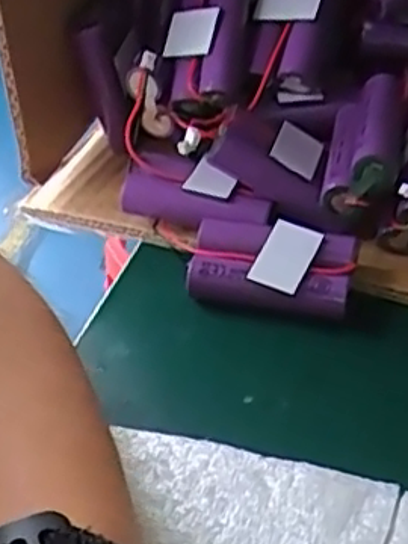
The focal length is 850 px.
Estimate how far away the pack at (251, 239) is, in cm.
34.9
